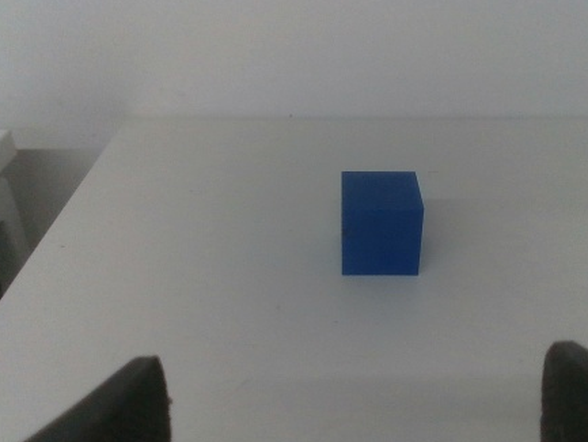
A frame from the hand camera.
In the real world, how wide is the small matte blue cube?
~4.8 centimetres.
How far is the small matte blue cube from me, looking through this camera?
~37.8 centimetres.
